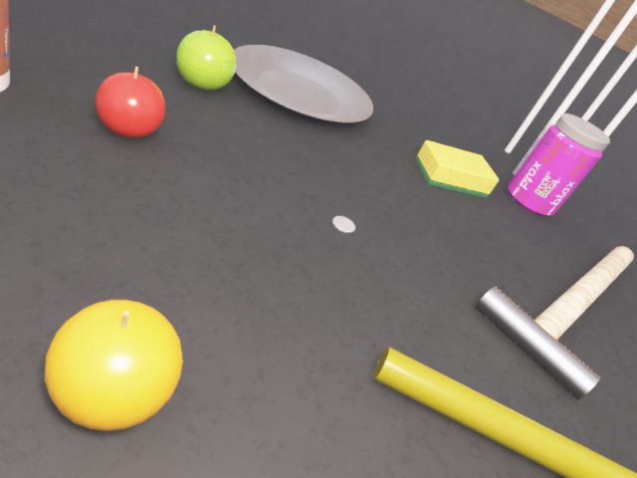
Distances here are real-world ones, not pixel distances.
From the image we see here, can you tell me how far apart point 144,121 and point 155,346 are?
265 mm

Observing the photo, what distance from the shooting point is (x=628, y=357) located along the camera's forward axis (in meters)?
0.495

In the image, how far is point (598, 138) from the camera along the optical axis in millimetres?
605

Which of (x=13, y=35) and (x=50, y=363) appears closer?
(x=50, y=363)

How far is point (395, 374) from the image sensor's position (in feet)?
1.116

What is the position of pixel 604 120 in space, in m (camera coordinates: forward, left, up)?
(1.258, -0.721, 0.297)

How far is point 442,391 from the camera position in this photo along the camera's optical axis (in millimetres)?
339

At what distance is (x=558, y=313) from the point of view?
461mm

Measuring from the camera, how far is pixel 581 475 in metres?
0.336

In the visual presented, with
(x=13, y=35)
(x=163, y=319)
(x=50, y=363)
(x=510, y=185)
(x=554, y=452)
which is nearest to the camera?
(x=50, y=363)

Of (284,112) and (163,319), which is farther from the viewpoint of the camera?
(284,112)

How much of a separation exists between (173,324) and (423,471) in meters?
0.186

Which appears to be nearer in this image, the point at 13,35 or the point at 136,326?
the point at 136,326

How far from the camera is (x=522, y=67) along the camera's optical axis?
1.396 meters

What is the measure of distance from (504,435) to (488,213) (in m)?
0.341

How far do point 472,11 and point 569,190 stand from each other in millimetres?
1448

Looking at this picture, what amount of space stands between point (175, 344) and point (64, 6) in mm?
570

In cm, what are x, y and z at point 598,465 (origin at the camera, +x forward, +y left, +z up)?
(33.7, -18.9, -15.3)

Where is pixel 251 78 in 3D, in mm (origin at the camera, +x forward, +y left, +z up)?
(650, 87, 209)

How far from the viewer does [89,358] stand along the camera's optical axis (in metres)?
0.231

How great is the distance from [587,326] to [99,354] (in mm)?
471

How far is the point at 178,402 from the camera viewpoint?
29.1 cm

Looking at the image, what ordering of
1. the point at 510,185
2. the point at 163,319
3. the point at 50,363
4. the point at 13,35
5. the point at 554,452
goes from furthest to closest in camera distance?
the point at 510,185, the point at 13,35, the point at 554,452, the point at 163,319, the point at 50,363
